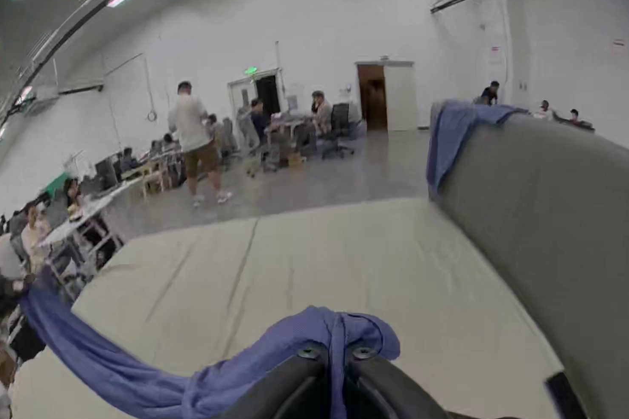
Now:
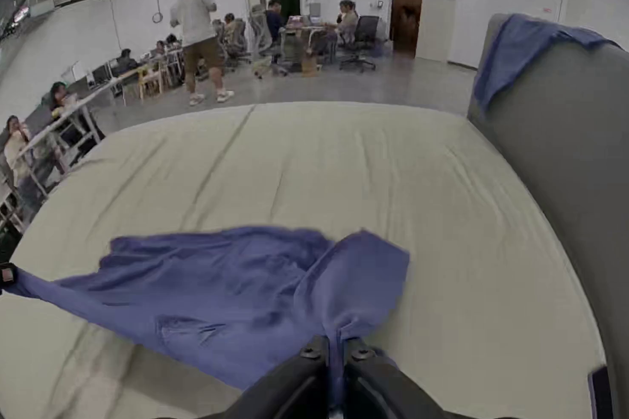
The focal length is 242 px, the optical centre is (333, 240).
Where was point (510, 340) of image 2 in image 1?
[464, 366]
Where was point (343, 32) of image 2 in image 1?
[320, 122]
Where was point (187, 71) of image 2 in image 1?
[188, 175]
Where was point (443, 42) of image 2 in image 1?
[410, 110]
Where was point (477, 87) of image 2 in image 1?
[428, 174]
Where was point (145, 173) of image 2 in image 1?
[181, 281]
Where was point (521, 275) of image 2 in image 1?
[471, 320]
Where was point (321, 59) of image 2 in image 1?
[305, 150]
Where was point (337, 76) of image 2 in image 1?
[321, 167]
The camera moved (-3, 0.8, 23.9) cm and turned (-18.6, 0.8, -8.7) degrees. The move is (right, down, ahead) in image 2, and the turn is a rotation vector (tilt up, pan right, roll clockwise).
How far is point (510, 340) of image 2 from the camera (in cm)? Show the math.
Same point in image 1: (464, 366)
Lens distortion: too large to triangulate
Estimated depth ~ 31.4 cm
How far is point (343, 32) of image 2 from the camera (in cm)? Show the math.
Same point in image 1: (320, 122)
Lens distortion: too large to triangulate
Estimated depth ~ 312.3 cm
